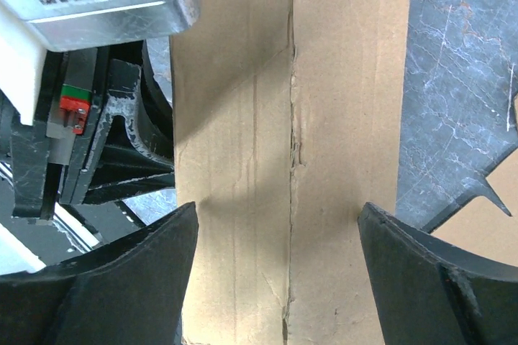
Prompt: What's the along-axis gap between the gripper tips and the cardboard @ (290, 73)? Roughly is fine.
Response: Something like 0.04 m.

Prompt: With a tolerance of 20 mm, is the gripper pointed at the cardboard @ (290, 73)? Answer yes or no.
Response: no

